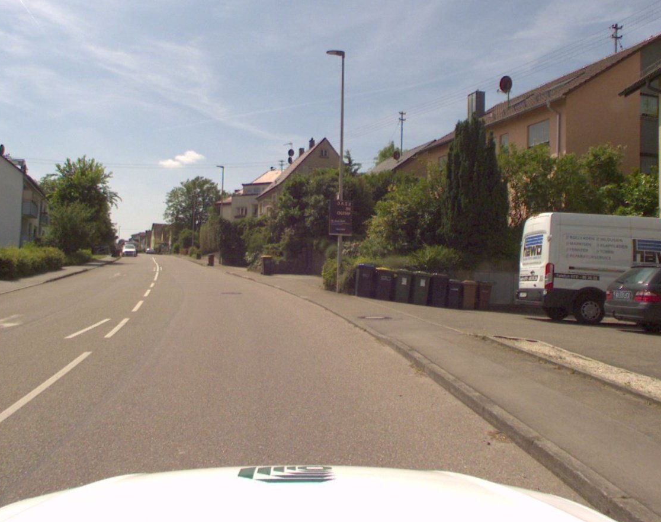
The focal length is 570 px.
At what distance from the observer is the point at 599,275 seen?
14612 millimetres

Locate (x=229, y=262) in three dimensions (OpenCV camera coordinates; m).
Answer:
(-8.91, 0.06, 48.66)

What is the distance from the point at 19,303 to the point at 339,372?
13935mm

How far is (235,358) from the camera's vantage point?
8388mm

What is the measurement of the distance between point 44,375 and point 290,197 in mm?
27518

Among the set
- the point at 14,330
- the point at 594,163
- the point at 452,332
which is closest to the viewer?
the point at 452,332

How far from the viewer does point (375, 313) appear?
14147mm

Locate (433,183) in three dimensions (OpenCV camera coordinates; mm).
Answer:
(3681, -2866, 21712)

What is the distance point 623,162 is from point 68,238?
118 ft

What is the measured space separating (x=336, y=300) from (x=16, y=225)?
36459 mm

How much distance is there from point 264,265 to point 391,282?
1389 centimetres

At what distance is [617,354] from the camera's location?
28.4 ft

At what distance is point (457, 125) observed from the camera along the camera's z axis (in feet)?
67.5

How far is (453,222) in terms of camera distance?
1989 centimetres

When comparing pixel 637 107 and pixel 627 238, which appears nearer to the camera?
pixel 627 238

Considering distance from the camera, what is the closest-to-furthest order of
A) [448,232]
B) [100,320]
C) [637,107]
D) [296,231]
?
[100,320] < [448,232] < [637,107] < [296,231]

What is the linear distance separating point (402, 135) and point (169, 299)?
33303mm

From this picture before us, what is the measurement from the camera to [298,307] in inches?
640

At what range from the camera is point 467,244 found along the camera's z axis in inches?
782

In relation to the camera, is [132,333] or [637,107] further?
[637,107]

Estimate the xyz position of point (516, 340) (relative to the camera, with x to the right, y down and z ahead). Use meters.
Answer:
(2.88, 1.23, 9.46)

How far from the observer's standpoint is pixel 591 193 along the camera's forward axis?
22.0 m

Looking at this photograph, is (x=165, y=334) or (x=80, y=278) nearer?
(x=165, y=334)
